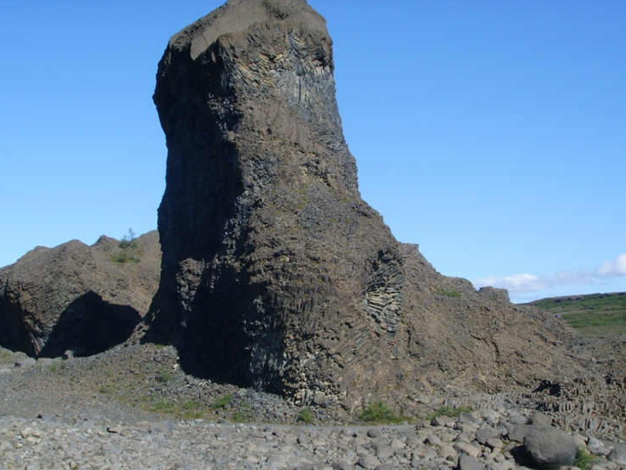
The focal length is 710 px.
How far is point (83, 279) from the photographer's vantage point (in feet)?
98.3

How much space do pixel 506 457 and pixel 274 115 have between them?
37.7 ft

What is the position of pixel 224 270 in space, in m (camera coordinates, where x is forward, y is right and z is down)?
(19.55, -2.45, 0.98)

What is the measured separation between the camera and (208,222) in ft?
71.3

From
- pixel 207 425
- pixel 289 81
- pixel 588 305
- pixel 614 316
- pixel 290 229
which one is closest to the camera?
pixel 207 425

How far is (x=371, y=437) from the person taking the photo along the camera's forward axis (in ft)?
46.6

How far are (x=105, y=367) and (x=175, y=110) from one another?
352 inches

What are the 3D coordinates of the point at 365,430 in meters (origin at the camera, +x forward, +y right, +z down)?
(14.85, 1.09, 4.08)

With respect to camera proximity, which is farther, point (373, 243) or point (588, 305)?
point (588, 305)

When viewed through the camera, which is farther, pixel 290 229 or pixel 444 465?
pixel 290 229

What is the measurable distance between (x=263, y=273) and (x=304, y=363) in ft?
8.14

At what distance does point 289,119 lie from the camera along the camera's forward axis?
67.8ft

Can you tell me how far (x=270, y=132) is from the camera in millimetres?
20152

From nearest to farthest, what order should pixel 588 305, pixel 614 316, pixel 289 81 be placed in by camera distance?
pixel 289 81 → pixel 614 316 → pixel 588 305

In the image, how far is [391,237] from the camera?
19.6 metres

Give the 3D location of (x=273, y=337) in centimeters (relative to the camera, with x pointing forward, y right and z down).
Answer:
(1718, -95, 249)

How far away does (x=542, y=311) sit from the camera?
26.6 meters

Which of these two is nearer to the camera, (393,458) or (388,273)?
(393,458)

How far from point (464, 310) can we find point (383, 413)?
28.7ft

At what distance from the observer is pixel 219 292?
19.7 meters

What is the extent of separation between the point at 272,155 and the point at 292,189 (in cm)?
120

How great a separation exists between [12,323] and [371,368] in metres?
19.5

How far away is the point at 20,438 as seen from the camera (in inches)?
475
